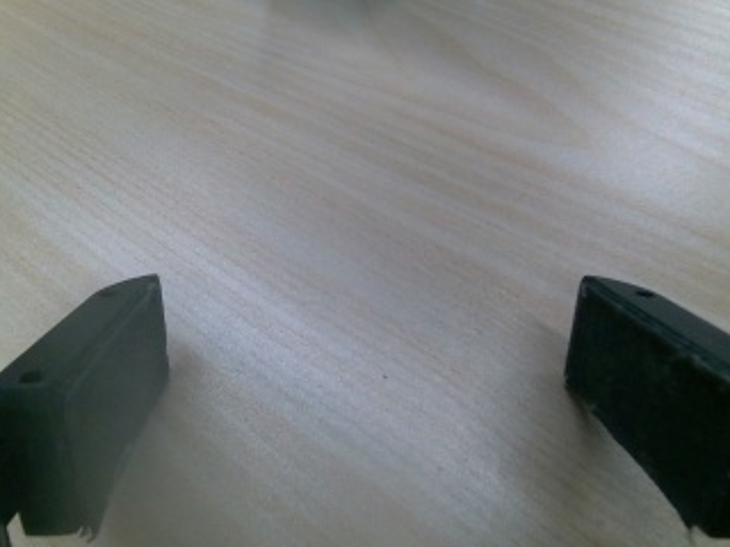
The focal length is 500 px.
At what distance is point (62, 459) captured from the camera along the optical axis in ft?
0.19

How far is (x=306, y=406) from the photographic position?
0.320 ft

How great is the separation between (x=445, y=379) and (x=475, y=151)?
0.205ft

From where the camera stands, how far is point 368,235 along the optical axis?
11.8cm

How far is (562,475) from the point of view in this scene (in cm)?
9.5

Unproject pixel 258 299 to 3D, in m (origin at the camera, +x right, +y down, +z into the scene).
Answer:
(-0.024, 0.006, 0.108)

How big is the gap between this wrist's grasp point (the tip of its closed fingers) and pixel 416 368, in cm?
1.8

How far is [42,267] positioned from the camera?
0.11 m

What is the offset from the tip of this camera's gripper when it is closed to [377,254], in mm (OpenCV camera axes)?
(4, -13, 3)

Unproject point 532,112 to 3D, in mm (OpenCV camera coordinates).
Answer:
(46, -44, 140)

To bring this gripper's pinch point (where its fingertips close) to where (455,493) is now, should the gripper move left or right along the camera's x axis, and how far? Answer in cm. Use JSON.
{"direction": "right", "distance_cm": 1.7}

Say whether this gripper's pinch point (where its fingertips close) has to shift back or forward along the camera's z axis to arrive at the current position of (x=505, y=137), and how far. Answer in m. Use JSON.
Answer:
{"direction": "forward", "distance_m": 0.022}

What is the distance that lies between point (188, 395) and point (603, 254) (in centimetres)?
9.7

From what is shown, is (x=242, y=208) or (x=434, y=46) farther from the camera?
(x=434, y=46)

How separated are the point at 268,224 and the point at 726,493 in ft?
0.31

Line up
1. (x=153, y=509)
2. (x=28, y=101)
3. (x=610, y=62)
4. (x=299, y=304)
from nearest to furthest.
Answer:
(x=153, y=509) < (x=299, y=304) < (x=28, y=101) < (x=610, y=62)

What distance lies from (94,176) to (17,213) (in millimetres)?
20

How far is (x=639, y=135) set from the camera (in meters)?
0.14

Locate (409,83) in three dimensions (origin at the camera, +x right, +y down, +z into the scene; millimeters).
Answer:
(12, -54, 143)

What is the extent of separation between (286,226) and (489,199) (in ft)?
0.17

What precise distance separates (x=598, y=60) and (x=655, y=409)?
0.12 metres

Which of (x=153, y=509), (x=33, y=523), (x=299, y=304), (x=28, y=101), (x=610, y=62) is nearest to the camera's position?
(x=33, y=523)

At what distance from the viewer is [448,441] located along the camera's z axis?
96 mm

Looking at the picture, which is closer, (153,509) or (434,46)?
(153,509)

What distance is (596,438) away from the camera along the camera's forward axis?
0.10 meters

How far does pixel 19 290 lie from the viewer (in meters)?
0.10

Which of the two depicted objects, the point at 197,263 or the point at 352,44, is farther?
the point at 352,44
